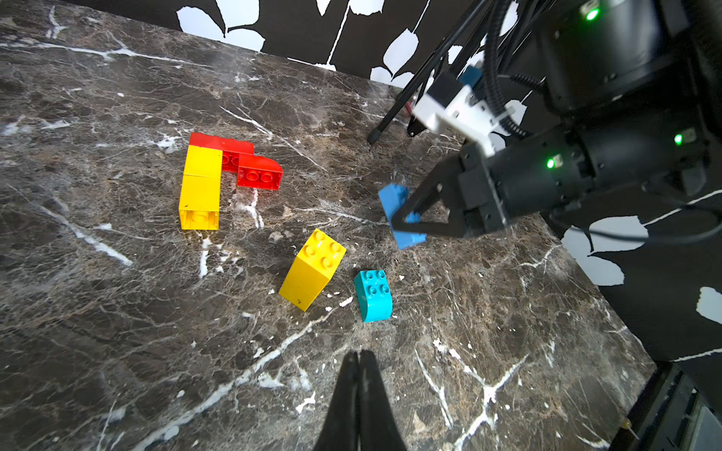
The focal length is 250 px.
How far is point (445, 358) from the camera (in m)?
0.288
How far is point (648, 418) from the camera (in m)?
0.373
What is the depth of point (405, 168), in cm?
46.7
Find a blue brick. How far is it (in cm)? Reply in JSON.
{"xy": [369, 280], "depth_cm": 27.5}
